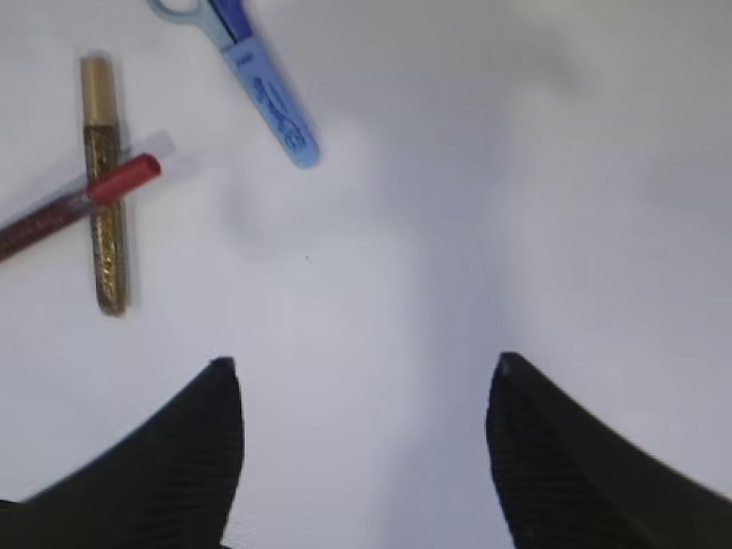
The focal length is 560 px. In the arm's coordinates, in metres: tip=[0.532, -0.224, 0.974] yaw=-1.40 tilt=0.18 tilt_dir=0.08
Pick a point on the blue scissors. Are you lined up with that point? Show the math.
Blue scissors: at (222, 20)
Spot straight below the gripper: (350, 217)
Error right in the picture ≈ -0.061 m
Error up in the picture ≈ 0.095 m
Picture right, in the arm's axes = (cos(yaw), sin(yaw)) = (cos(-1.40), sin(-1.40)) = (0.170, -0.985)
Picture up, in the arm's axes = (-sin(yaw), cos(yaw)) = (0.985, 0.170)
Move = error right × picture right + error up × picture up = -0.061 × (0.170, -0.985) + 0.095 × (0.985, 0.170) = (0.083, 0.076) m
Goal = tip + move = (0.532, -0.224) + (0.083, 0.076) = (0.615, -0.148) m
Length of the move = √(0.083² + 0.076²) = 0.113 m
Lined up (within 0.02 m)? 0.113 ≥ 0.02, so no
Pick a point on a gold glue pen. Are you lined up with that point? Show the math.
Gold glue pen: at (97, 80)
Spot straight below the gripper: (350, 217)
Error right in the picture ≈ -0.119 m
Error up in the picture ≈ 0.067 m
Picture right, in the arm's axes = (cos(yaw), sin(yaw)) = (cos(-1.40), sin(-1.40)) = (0.170, -0.985)
Picture up, in the arm's axes = (-sin(yaw), cos(yaw)) = (0.985, 0.170)
Move = error right × picture right + error up × picture up = -0.119 × (0.170, -0.985) + 0.067 × (0.985, 0.170) = (0.046, 0.129) m
Goal = tip + move = (0.532, -0.224) + (0.046, 0.129) = (0.578, -0.095) m
Length of the move = √(0.046² + 0.129²) = 0.137 m
Lined up (within 0.02 m)? 0.137 ≥ 0.02, so no
